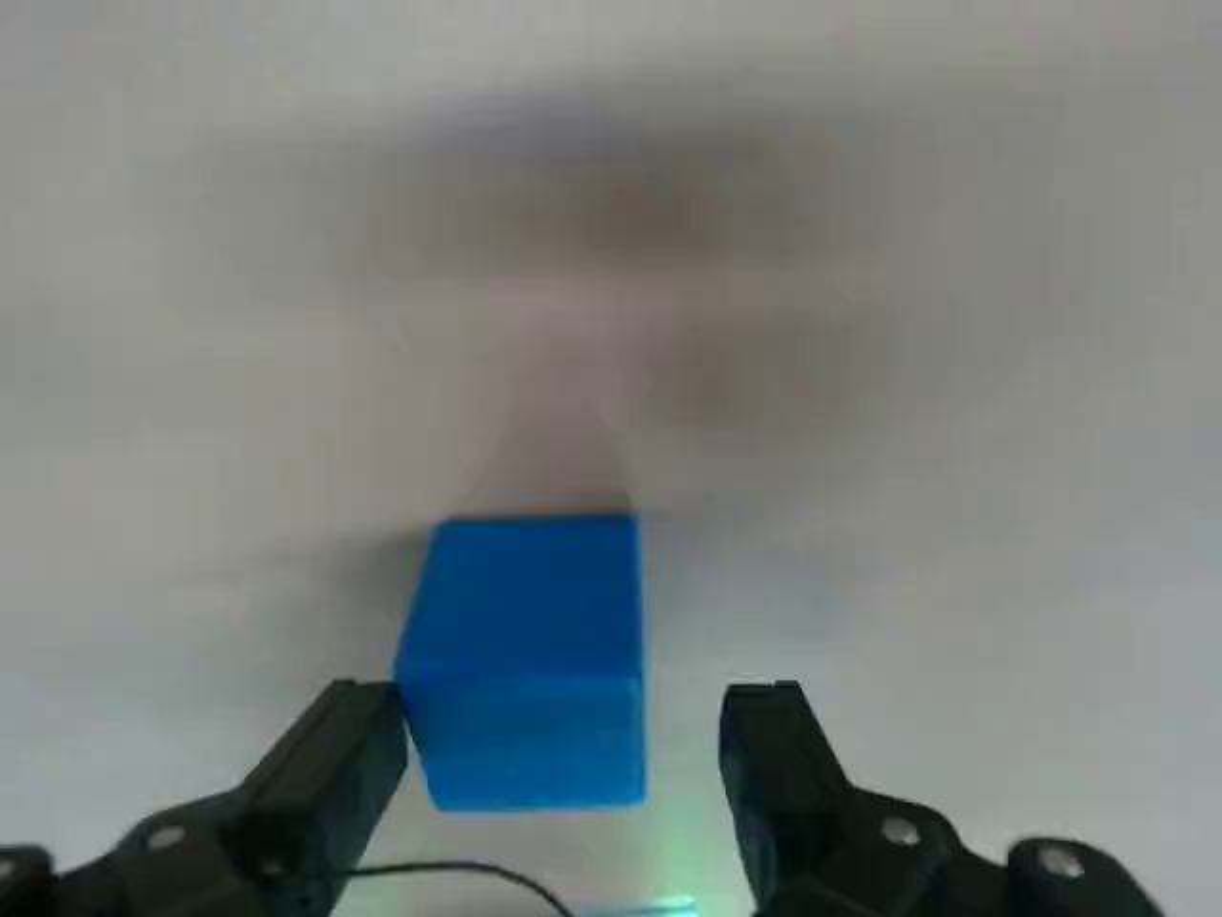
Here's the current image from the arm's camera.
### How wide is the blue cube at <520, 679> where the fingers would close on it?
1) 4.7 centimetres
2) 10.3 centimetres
1) 4.7 centimetres

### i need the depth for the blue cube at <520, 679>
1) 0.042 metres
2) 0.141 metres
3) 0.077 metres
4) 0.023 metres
2) 0.141 metres

